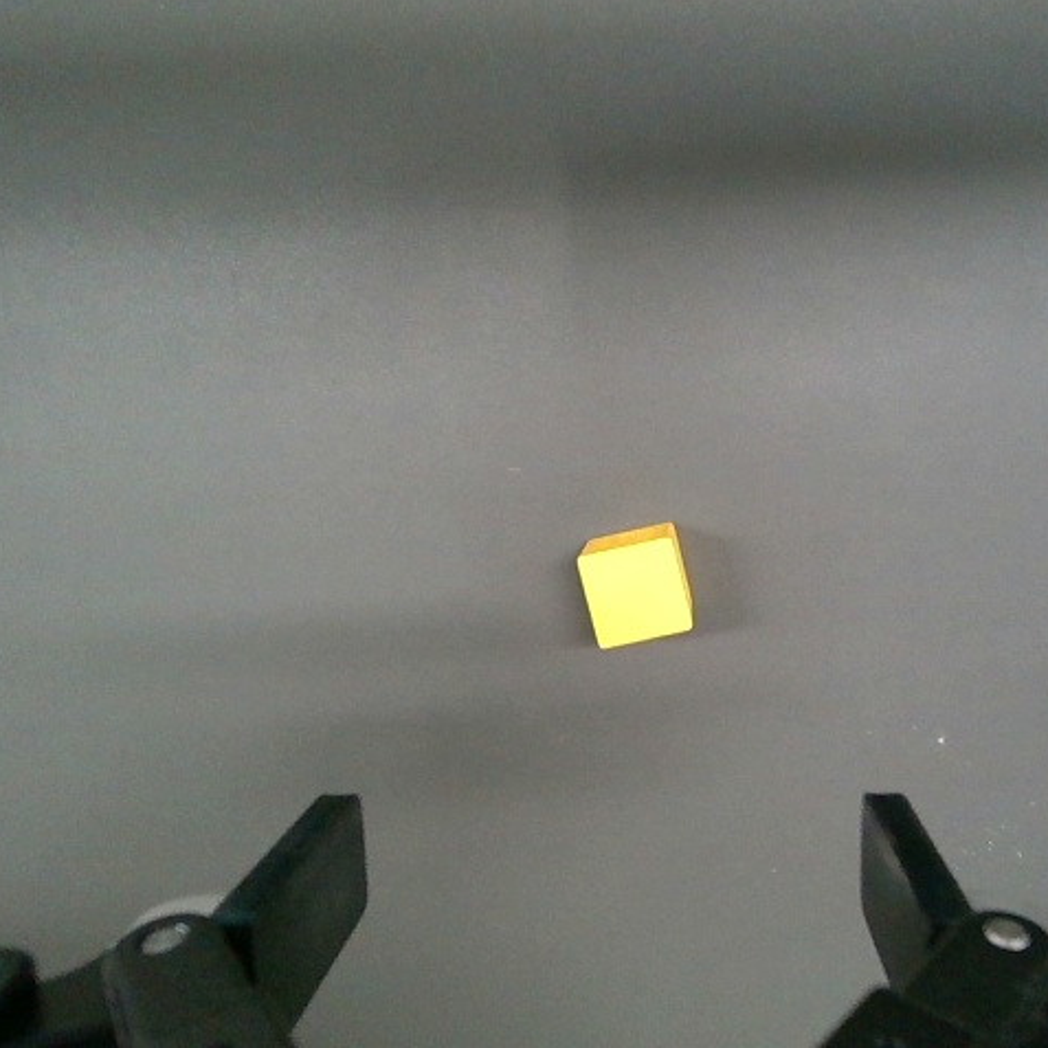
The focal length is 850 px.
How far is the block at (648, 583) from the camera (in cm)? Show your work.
True size ≈ 5.2 cm
Opposite edges: (584, 598), (685, 575)
Size in the image = √((685 - 584)² + (598 - 575)²) = 104 px
Depth = focal length × true size / size in the image = 850 × 5.2 / 104 = 42.5 cm
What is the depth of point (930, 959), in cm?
10.5
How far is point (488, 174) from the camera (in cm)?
45.4
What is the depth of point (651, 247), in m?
0.457
